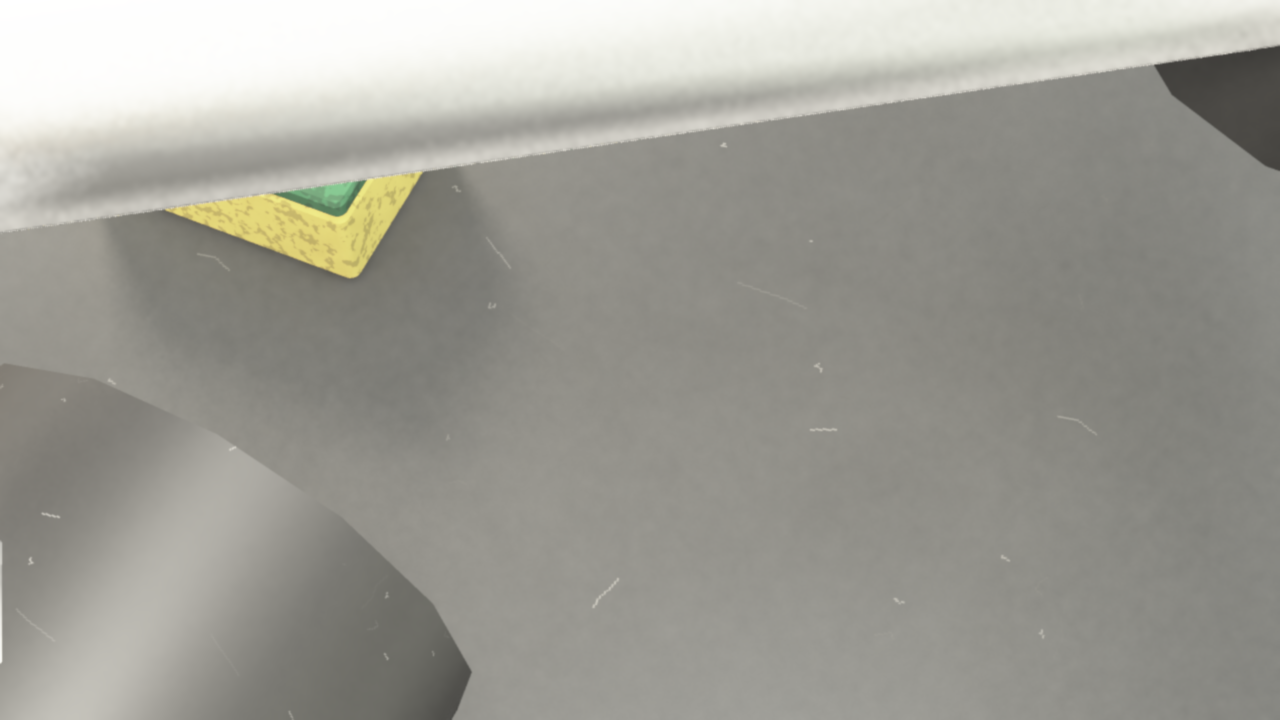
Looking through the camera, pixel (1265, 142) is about 12.9 inches away.
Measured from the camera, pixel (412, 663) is 11.2 inches away.
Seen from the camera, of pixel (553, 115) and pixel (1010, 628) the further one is pixel (1010, 628).
